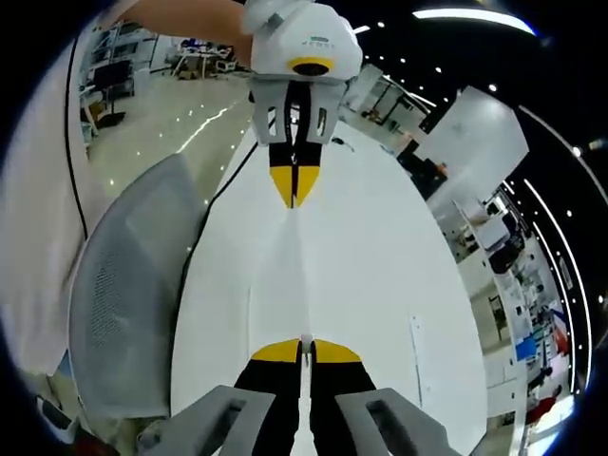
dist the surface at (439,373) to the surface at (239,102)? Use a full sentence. Going straight from the surface at (439,373) to the surface at (239,102) covers 16.1 ft.
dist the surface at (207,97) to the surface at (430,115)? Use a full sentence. Going straight from the surface at (207,97) to the surface at (430,115) covers 14.3 ft.
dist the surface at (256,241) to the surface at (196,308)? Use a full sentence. Going straight from the surface at (256,241) to the surface at (196,308) covers 0.6 ft.
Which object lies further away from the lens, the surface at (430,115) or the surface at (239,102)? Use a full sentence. Of the surface at (430,115) and the surface at (239,102), the one sitting further away is the surface at (239,102).
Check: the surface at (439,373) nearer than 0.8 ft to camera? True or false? False
